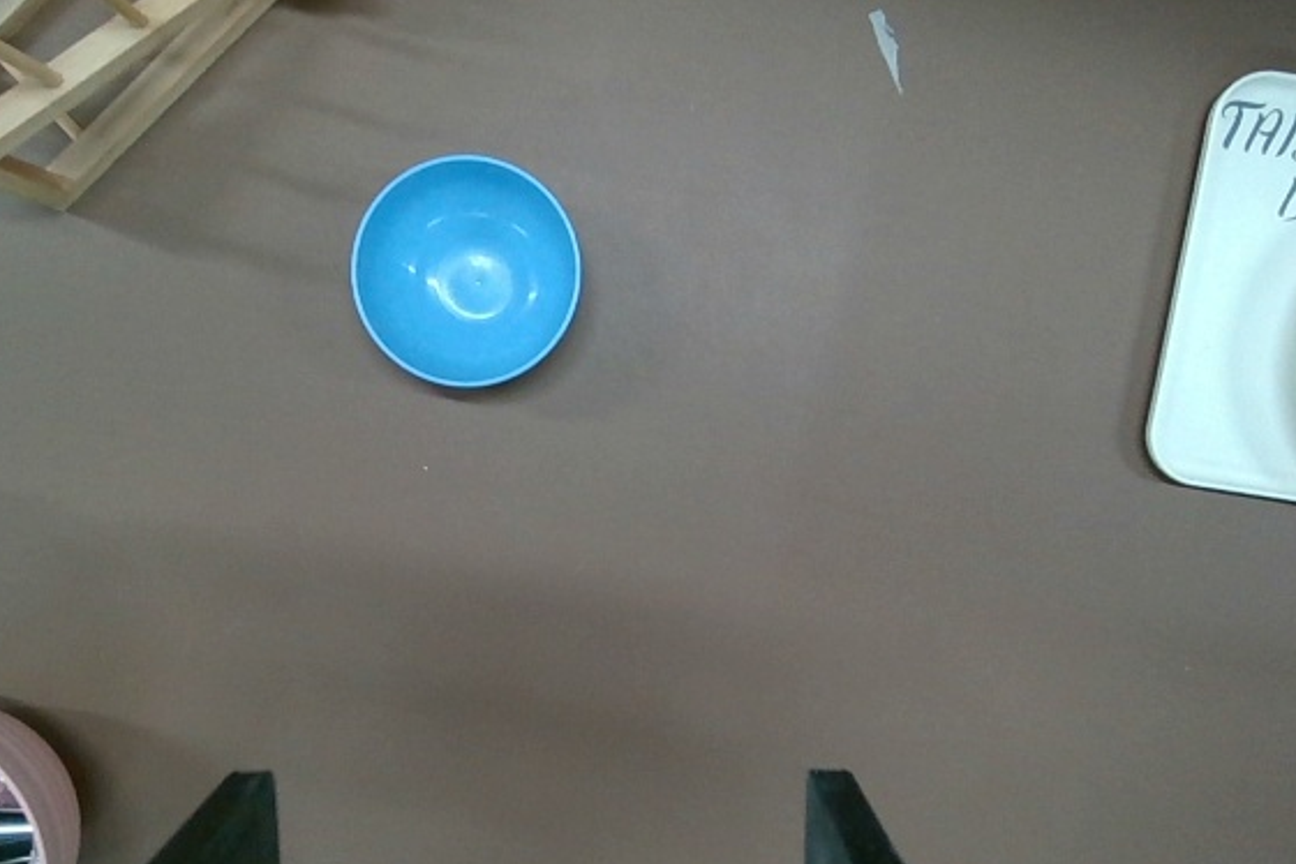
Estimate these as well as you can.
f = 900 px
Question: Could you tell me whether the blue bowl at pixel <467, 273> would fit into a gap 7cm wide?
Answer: no

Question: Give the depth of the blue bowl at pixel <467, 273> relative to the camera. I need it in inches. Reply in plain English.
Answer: The camera sees the blue bowl at pixel <467, 273> at a depth of 22.0in.

